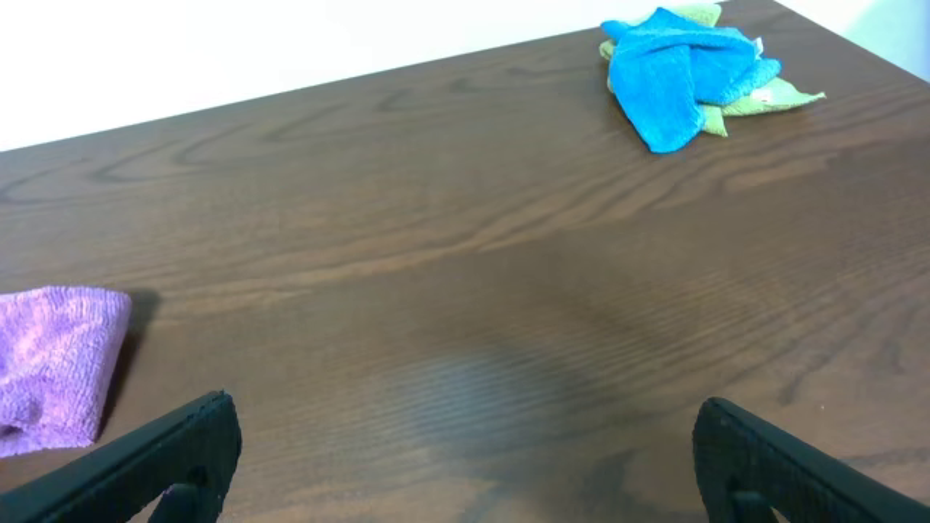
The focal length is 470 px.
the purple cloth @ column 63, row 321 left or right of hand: left
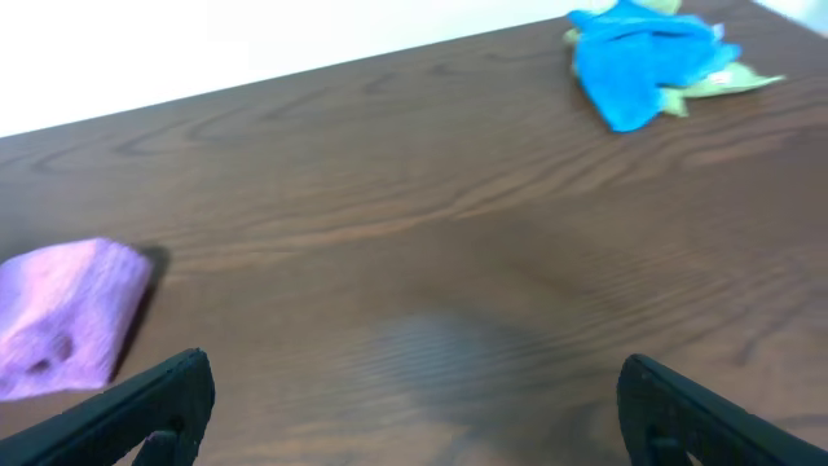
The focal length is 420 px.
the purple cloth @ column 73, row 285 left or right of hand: left
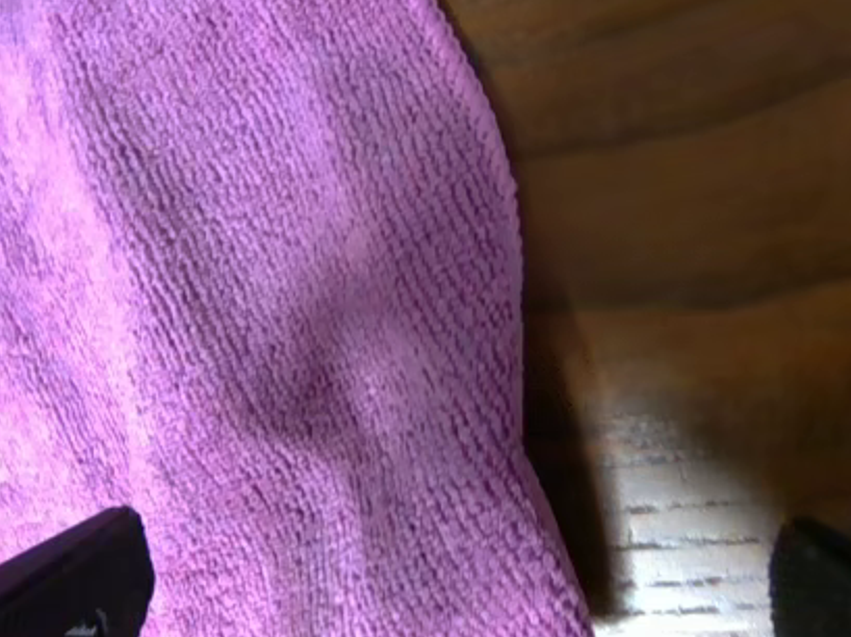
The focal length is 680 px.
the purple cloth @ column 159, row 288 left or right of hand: left
